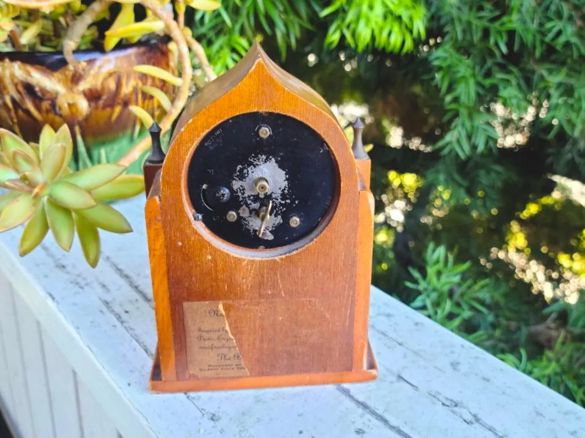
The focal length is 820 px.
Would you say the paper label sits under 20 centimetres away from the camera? no
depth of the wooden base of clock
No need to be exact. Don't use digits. forty-seven centimetres
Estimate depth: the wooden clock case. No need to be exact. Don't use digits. forty-four centimetres
